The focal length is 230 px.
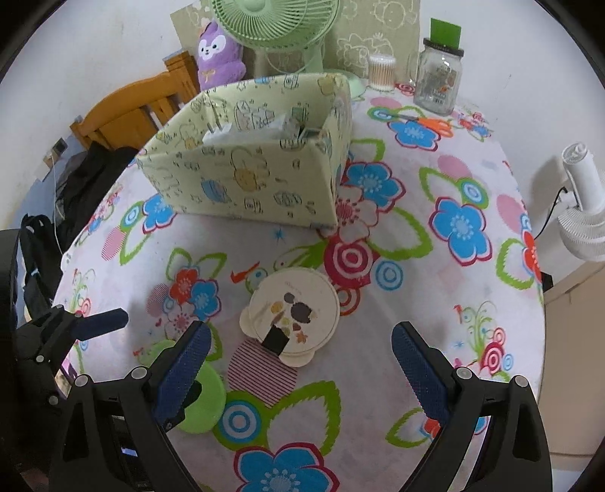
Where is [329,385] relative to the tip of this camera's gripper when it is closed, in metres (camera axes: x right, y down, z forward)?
(0.021, 0.060, 0.029)

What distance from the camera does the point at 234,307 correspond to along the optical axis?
197 millimetres

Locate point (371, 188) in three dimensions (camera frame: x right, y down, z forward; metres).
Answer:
(0.077, -0.077, 0.238)

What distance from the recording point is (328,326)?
0.172m

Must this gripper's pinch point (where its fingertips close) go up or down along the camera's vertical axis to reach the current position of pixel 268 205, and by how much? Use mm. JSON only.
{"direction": "up", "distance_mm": 83}

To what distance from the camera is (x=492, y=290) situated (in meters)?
0.167

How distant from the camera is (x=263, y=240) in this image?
0.738 ft

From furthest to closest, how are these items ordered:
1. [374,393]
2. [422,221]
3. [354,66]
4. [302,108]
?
[354,66] → [302,108] → [422,221] → [374,393]

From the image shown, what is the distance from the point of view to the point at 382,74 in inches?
12.74

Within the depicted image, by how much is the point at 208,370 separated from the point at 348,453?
0.433 ft

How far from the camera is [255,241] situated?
0.226m

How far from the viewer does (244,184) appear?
0.178m

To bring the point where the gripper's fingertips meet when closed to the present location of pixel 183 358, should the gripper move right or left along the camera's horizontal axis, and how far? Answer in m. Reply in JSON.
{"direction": "left", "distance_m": 0.049}

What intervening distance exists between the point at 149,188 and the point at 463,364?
45.7 cm

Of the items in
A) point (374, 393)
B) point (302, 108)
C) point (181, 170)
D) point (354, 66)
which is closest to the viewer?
point (374, 393)

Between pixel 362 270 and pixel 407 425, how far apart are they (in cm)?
13.9

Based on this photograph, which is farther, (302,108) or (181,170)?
(302,108)

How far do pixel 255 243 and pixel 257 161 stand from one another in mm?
92

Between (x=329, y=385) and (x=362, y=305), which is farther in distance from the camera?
(x=362, y=305)

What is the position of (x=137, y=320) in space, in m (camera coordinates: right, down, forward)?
(-0.180, 0.067, 0.204)

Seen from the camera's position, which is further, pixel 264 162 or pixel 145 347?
pixel 145 347

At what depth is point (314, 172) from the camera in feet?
0.492

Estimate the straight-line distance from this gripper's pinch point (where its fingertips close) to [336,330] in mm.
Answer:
59

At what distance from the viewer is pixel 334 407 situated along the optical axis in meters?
0.150

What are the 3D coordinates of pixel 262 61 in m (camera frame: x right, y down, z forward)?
(-0.095, -0.488, 0.418)

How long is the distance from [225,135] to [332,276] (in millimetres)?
208

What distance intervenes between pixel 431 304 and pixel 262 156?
177 millimetres
